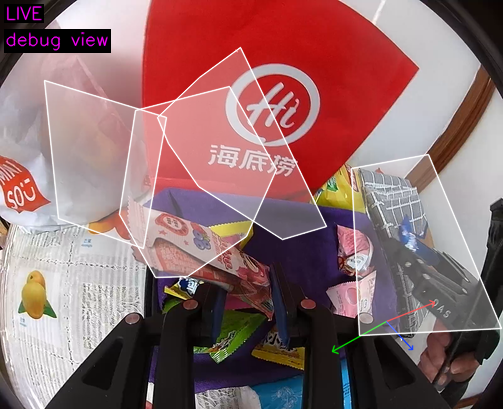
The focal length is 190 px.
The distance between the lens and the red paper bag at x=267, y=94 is 13.4 cm.
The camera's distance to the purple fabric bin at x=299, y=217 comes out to 26.9 cm.
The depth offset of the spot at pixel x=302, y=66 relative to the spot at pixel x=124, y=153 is -6.7 cm.
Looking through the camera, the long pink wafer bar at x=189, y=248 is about 7.7 cm away.
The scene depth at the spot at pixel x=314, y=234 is 27.6 cm.
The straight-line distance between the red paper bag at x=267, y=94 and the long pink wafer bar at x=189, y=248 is 13.3 cm.
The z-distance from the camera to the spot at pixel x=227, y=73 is 11.4 cm.
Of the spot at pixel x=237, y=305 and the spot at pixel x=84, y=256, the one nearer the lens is the spot at pixel x=237, y=305.
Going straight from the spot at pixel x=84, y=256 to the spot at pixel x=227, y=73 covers 24.3 cm.
